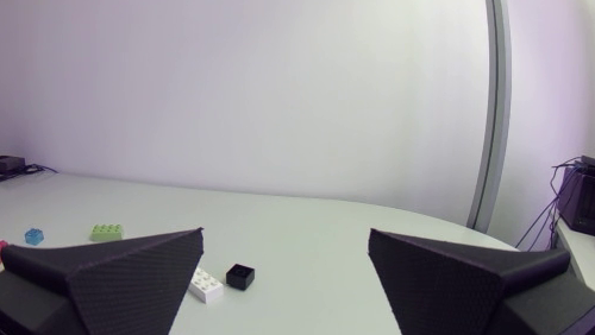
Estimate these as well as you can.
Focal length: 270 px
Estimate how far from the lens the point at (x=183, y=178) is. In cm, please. 78.8
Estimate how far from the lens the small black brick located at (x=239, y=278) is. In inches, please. 13.6
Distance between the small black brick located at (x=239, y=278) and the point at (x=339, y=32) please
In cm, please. 69.3
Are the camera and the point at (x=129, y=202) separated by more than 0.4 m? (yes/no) Yes.
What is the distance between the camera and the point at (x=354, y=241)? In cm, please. 53.7
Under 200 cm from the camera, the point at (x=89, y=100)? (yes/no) Yes.
